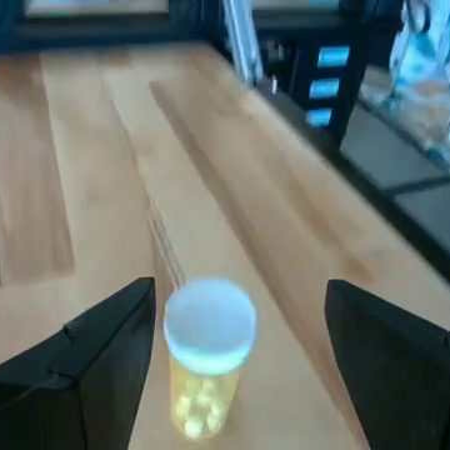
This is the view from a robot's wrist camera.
The yellow bottle at pixel [208, 356] has a depth from the camera of 4 inches.
The yellow bottle at pixel [208, 356] is positioned to the gripper's left.
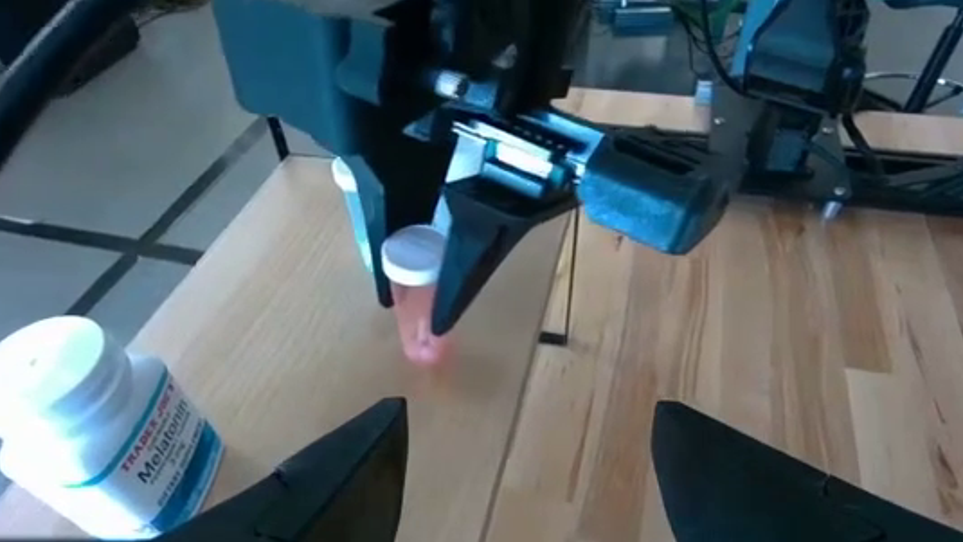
The pink bottle at pixel [422, 323] has a depth from the camera of 10 inches.
The shelf board at pixel [270, 323] is positioned to the gripper's left.
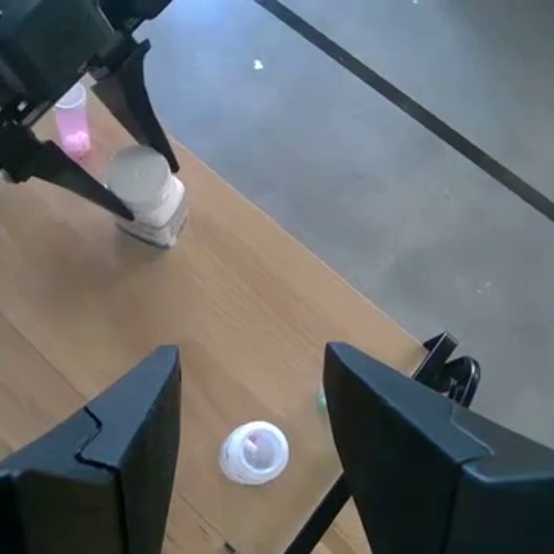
The pink bottle at pixel [73, 120] has a depth from the camera of 14 inches.
The pink bottle at pixel [73, 120] is positioned to the gripper's left.
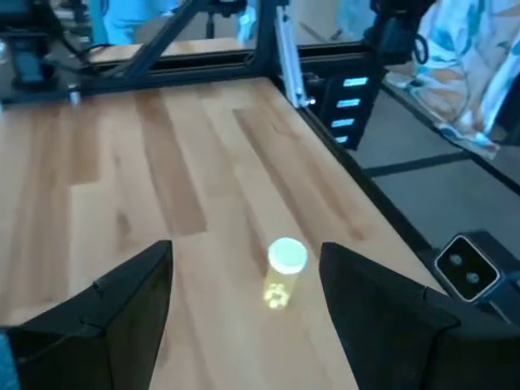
The small yellow bottle at pixel [284, 270] has a depth from the camera of 10 inches.
The small yellow bottle at pixel [284, 270] is positioned to the gripper's right.
